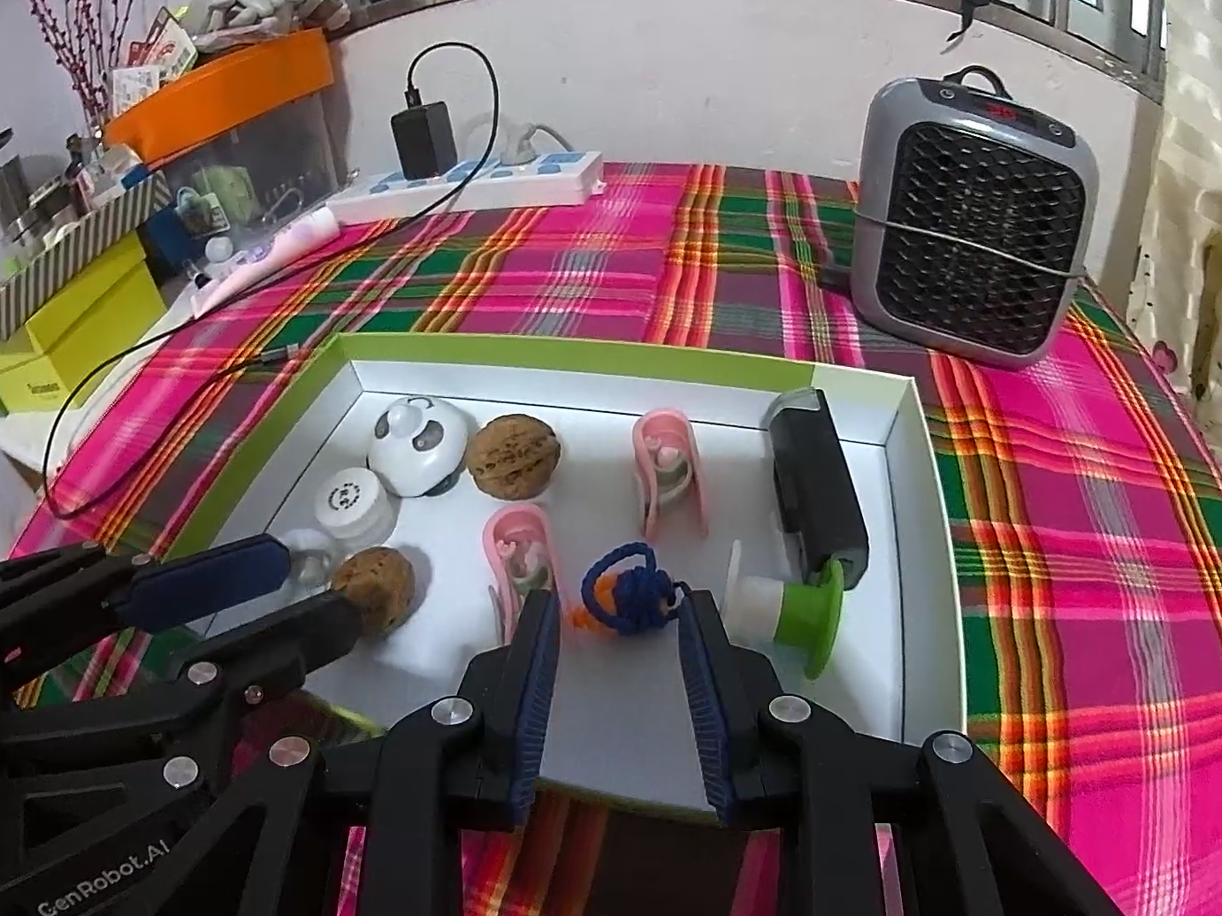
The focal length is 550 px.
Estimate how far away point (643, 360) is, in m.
0.19
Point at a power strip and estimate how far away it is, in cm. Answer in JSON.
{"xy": [561, 178], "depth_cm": 37.0}
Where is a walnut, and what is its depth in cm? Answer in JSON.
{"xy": [511, 457], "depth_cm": 17.5}
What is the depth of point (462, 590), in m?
0.17
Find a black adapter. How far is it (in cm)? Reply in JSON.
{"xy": [423, 130], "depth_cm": 37.3}
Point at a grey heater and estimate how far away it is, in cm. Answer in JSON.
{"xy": [978, 198], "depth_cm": 17.2}
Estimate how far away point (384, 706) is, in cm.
14.2
